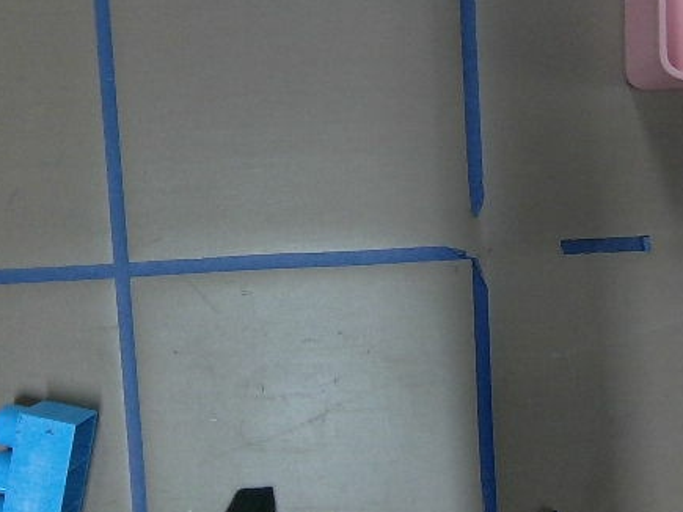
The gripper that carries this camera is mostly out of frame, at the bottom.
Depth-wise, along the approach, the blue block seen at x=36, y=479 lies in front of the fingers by 29 cm.
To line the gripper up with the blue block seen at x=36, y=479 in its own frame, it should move 28 cm to the left and 13 cm down.
